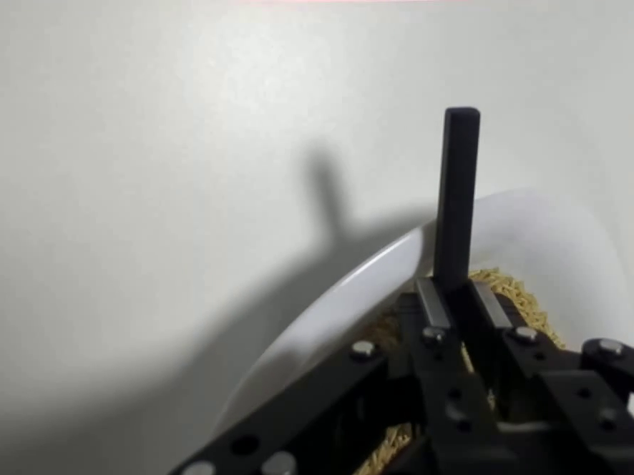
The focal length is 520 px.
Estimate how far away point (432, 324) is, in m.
0.136
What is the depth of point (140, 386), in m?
0.166
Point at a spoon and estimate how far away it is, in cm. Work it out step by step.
Pixel: (457, 185)
Edge pixels: (449, 292), (463, 107)
Size in the image = sqrt((463 - 449)^2 + (292 - 107)^2) = 186 px
Actual size: about 5.5 cm
Depth = focal length * actual size / size in the image = 520 * 5.5 / 186 = 15.4 cm
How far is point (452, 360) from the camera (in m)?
0.118
